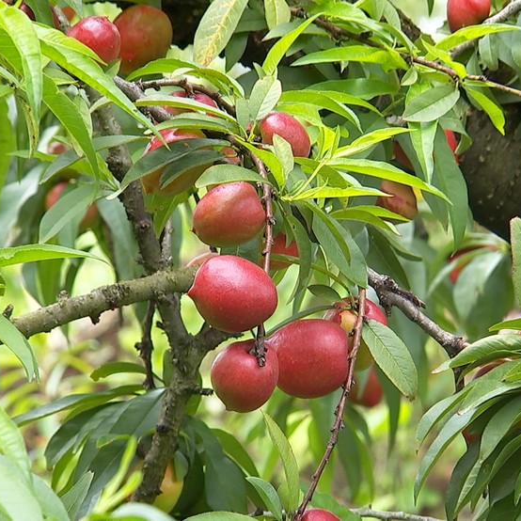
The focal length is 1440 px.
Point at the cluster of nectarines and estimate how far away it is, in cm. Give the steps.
Position in the image: (296, 360)
Endpoints: (212, 383), (385, 323)
Apparent span = sqrt((385 - 212)^2 + (383 - 323)^2) = 183 px
Physical span: about 11.9 cm
Distance = focal length * physical span / apparent span = 1440 * 11.9 / 183 = 93.6 cm
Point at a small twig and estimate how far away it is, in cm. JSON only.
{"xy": [477, 78], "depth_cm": 105.8}
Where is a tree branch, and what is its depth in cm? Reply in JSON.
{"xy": [61, 313], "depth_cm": 103.1}
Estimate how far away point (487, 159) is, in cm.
126.1
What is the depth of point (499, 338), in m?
0.952
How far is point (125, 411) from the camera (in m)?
1.232
